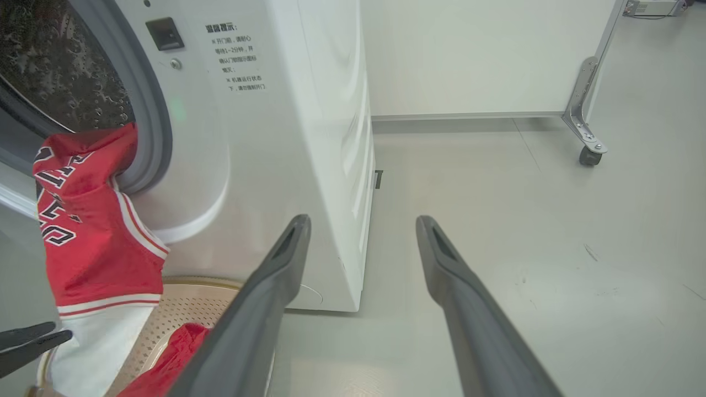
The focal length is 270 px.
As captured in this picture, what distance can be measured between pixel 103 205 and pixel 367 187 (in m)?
0.43

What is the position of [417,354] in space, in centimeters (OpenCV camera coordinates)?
(10.8, 25.2, 42.9)

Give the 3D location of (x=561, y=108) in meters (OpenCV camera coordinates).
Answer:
(0.614, -0.257, 0.767)

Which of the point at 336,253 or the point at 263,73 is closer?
the point at 263,73

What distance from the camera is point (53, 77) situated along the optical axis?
415 mm

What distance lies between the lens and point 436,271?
0.08 m

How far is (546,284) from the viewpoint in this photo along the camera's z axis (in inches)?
19.24

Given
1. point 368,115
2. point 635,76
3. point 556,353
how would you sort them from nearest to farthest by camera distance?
point 556,353 → point 368,115 → point 635,76

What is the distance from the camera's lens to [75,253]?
28.6 centimetres

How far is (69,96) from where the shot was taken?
0.43 meters

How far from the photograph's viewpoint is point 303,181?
258mm

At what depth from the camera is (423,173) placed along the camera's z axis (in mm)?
755

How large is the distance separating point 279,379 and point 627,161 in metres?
0.97

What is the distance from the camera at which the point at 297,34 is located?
195 millimetres

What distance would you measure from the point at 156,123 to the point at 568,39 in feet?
2.86

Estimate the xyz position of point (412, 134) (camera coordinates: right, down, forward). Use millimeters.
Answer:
(209, -209, 907)

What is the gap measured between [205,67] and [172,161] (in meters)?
0.14

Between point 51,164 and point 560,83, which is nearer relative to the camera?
point 51,164

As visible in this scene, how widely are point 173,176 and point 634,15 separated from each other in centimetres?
275.0

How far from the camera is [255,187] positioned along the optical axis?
0.27 meters

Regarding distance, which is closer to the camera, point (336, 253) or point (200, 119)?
point (200, 119)

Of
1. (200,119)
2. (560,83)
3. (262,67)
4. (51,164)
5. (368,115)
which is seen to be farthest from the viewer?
(560,83)

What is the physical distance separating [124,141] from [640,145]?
117.3 centimetres
